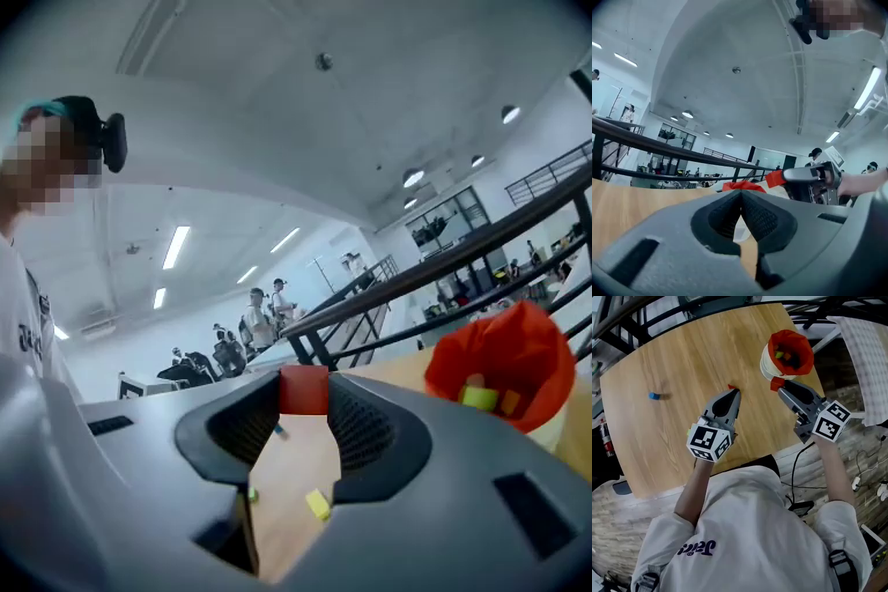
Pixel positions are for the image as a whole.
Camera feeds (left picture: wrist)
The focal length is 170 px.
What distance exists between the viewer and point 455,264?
46.5cm

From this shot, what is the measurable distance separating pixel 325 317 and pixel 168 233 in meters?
3.949

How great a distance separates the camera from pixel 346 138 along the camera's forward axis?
2428 mm

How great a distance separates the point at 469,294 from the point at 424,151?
522.0 centimetres

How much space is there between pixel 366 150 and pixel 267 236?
3.649 metres

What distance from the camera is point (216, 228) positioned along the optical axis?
3940 millimetres

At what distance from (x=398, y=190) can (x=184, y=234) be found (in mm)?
6433

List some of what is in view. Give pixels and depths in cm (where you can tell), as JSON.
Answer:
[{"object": "container", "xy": [501, 354]}, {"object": "yellow block", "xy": [318, 504]}, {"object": "red block", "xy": [303, 391], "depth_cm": 10.0}]

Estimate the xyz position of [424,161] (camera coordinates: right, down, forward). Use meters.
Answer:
(3.821, -4.008, 3.659)

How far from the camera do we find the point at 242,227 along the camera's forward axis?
14.590 feet

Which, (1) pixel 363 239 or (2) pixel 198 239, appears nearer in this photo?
(2) pixel 198 239

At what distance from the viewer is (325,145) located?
2452 mm

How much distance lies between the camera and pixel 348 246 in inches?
198.18

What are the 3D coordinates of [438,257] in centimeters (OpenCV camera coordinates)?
(50.3, -13.5, 50.0)

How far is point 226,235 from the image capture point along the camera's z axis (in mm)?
4383

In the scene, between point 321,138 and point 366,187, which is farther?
point 366,187

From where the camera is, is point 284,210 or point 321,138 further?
point 284,210

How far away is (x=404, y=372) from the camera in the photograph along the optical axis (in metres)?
0.484
